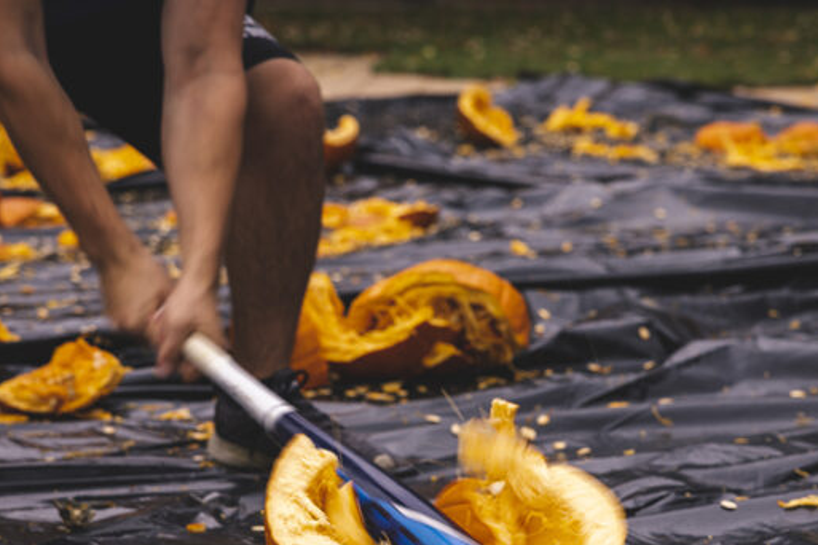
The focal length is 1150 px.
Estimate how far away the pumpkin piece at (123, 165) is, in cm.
600.8
